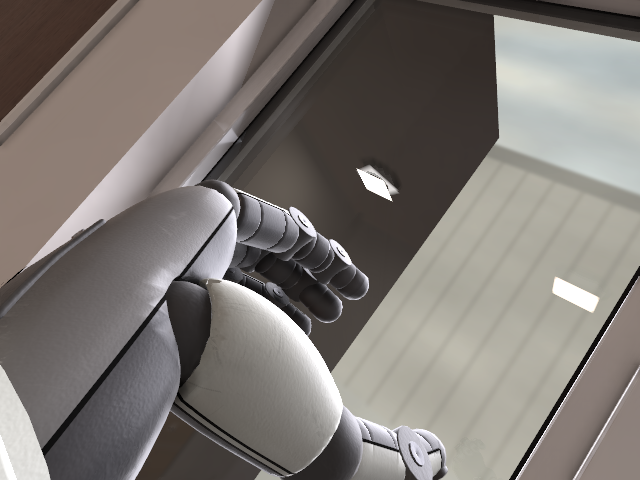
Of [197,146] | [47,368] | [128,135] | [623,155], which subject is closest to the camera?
[47,368]

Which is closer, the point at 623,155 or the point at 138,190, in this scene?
the point at 138,190

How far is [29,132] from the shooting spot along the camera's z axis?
896 millimetres

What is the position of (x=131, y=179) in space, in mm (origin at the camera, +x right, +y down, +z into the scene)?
(-321, -103, 785)

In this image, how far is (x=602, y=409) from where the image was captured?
0.445m

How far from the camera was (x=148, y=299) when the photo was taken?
2.75 inches

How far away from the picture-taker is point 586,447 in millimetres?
436

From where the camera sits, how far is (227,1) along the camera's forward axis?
855 mm

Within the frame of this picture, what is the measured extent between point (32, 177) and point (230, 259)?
0.878 m

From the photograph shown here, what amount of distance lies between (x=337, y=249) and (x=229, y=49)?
0.749 meters

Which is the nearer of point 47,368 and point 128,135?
point 47,368

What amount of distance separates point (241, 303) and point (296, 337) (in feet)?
0.041

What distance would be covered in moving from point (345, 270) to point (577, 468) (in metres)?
0.407

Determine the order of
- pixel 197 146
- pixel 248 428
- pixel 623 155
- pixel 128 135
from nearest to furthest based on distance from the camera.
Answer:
pixel 248 428
pixel 128 135
pixel 197 146
pixel 623 155

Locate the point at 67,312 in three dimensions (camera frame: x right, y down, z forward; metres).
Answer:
(-0.034, 0.010, 0.061)

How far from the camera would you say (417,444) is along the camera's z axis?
115 mm

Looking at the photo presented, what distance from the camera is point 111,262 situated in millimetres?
72

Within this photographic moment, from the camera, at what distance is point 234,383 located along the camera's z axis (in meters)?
0.075

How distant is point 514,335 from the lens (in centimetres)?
207.6

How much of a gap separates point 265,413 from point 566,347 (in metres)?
2.225

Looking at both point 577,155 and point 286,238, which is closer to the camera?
point 286,238

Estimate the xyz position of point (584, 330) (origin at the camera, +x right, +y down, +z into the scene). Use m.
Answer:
(1.139, 0.390, 1.986)

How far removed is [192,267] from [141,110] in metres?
0.799
